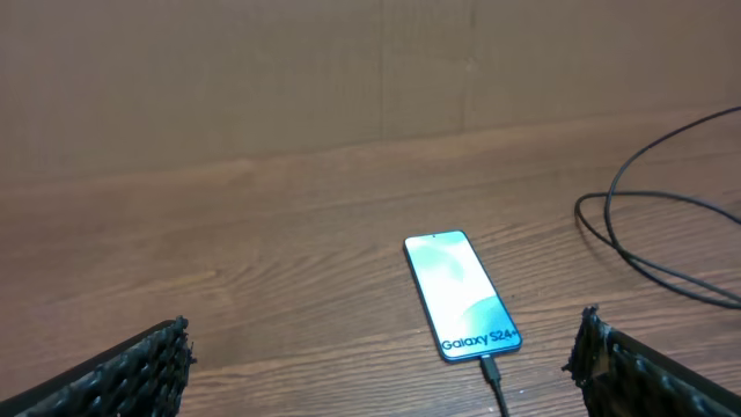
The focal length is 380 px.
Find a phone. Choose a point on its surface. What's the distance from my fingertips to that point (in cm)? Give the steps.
Where the fingertips would meet: pixel (367, 342), depth ~ 9.5 cm
Phone: pixel (475, 329), depth ~ 34.6 cm
Ahead = object depth - fingertip depth = 34.6 - 9.5 = 25.1 cm
Right of the fingertips ~ 9.6 cm
Down from the fingertips ~ 7.7 cm
Total distance = sqrt(ahead**2 + right**2 + down**2) = sqrt(25.1**2 + 9.6**2 + 7.7**2) = 28.0 cm
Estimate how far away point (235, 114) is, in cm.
57.7
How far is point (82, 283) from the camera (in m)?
0.41
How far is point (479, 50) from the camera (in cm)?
59.8
